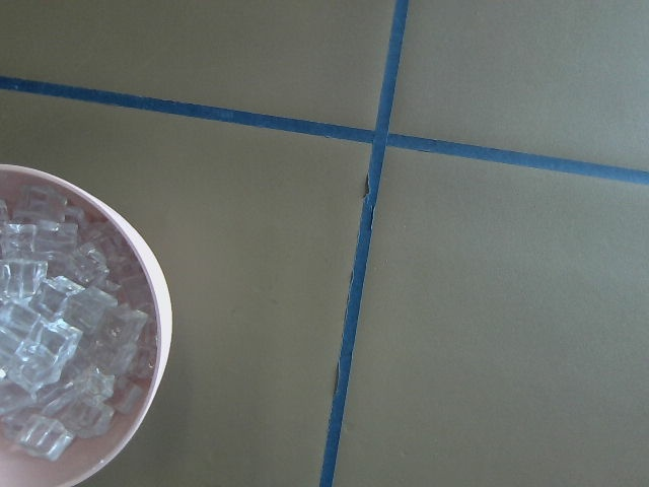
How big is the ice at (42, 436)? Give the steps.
Real size ≈ 3.2 cm
Edges: (24, 424), (63, 450)
Apparent size = √((63 - 24)² + (450 - 424)²) = 47 px
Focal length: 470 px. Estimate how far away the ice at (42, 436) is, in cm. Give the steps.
Depth = focal length × real size / apparent size = 470 × 3.2 / 47 = 32.0 cm
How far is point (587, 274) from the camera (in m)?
0.368
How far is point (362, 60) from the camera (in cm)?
36.5
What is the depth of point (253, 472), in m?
0.377
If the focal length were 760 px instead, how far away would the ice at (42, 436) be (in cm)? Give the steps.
Depth = focal length × real size / apparent size = 760 × 3.2 / 47 = 51.7 cm
